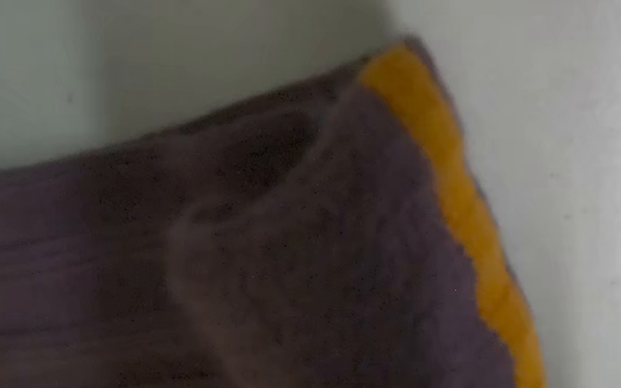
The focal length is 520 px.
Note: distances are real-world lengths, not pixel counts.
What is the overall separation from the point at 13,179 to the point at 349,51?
61mm

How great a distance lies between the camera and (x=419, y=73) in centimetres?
8.1

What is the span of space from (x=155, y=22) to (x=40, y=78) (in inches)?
0.94

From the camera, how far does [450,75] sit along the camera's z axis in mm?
82

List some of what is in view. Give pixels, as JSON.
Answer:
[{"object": "purple sock", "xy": [360, 305]}]

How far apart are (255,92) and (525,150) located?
0.05 m

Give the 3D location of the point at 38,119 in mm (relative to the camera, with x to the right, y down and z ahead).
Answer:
(-45, -12, 112)

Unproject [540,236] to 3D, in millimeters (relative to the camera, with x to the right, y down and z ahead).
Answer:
(39, 7, 82)

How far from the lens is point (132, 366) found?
106 millimetres

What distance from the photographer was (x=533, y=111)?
0.256ft

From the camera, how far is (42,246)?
4.20 inches

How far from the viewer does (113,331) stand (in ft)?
0.35

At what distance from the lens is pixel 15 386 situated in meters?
0.12

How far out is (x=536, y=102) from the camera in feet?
0.26

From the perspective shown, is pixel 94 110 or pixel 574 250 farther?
pixel 94 110

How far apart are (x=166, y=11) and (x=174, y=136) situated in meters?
0.02

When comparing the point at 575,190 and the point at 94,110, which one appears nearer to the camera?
the point at 575,190
